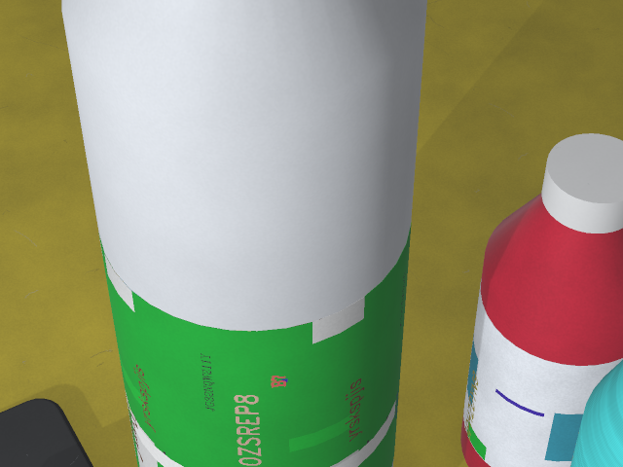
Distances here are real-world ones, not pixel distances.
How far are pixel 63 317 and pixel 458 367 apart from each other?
16.1 cm

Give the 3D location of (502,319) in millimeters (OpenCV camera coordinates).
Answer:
(61, 27, 445)

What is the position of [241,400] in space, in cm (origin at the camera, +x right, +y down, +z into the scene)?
(-1.9, 4.6, 38.6)

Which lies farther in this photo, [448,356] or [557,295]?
[448,356]

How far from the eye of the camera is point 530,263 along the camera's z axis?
43.3 cm

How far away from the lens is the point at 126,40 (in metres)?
0.310

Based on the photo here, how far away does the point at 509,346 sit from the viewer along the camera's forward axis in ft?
1.476

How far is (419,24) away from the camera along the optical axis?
12.84 inches

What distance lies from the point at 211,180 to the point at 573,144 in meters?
0.146

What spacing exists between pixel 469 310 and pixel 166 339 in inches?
8.60

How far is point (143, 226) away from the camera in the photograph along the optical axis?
34.6 cm

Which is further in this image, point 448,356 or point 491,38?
point 491,38

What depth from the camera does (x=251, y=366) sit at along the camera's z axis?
0.374m

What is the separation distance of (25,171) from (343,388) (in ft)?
0.908

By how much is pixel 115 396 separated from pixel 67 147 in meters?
0.144

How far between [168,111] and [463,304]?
0.282 m

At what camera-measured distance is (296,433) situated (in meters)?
0.400

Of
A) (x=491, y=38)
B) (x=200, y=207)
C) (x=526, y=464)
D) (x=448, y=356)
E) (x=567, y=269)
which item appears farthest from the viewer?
(x=491, y=38)

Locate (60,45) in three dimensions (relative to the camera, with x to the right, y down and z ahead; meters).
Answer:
(-0.123, -0.092, 0.684)

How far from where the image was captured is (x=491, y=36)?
688 mm

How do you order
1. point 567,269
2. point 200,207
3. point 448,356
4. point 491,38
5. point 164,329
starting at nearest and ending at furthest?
point 200,207, point 164,329, point 567,269, point 448,356, point 491,38

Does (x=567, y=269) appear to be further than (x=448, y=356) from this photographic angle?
No

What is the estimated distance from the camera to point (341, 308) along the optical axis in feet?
1.206
